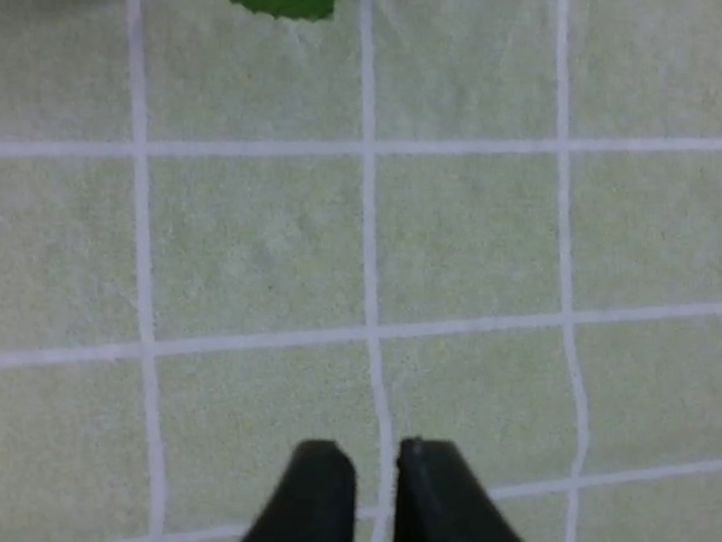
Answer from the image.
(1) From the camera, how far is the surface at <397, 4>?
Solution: ~22.7 cm
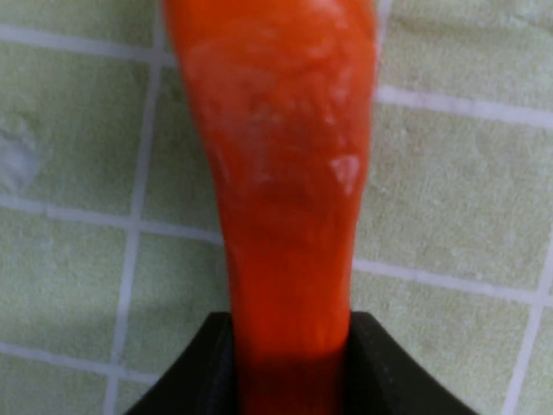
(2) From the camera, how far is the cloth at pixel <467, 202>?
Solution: ~12.1 cm
